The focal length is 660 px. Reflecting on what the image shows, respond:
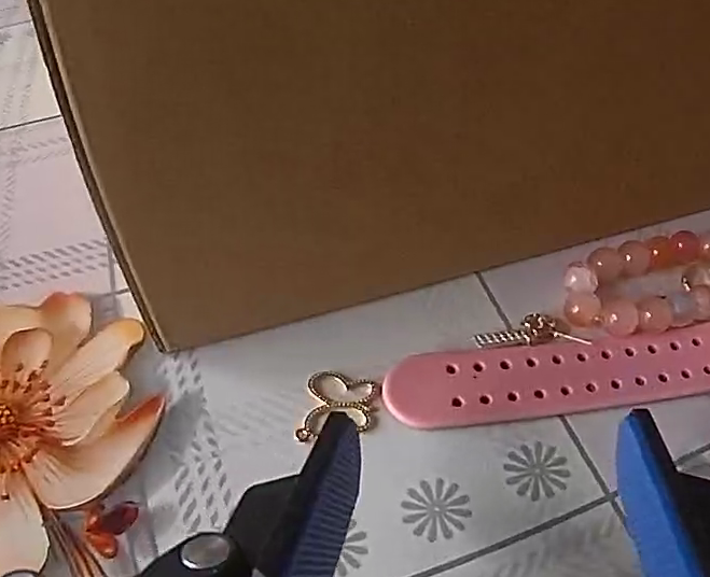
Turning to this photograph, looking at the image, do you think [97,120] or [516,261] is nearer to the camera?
[97,120]

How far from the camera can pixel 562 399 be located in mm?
152

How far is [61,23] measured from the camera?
3.72 inches

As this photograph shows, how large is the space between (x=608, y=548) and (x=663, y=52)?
0.114 m

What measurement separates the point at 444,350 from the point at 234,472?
0.199 feet

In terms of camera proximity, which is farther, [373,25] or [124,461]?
[124,461]

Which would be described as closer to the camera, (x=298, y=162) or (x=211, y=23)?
(x=211, y=23)

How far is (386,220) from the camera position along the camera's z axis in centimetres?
15.2

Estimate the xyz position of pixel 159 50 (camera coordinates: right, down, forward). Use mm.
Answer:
(-34, -39, 103)

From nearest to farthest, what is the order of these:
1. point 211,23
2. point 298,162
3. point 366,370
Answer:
point 211,23, point 298,162, point 366,370

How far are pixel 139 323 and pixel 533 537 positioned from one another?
0.374 feet

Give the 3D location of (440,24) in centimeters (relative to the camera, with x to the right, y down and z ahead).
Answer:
(1.4, -4.8, 11.3)

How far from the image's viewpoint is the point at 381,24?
4.36 inches

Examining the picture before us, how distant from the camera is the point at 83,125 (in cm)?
11.1

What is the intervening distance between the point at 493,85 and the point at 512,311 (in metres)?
0.067

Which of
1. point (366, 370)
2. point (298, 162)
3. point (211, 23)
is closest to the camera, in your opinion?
point (211, 23)

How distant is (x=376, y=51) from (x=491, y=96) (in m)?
0.029

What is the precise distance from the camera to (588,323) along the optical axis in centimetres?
16.5

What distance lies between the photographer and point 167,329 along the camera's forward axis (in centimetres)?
16.0

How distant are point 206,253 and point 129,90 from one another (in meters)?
0.045

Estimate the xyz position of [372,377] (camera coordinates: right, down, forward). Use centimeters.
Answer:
(0.4, 2.2, 16.3)

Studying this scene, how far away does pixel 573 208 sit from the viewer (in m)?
0.170

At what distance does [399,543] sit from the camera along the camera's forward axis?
135mm
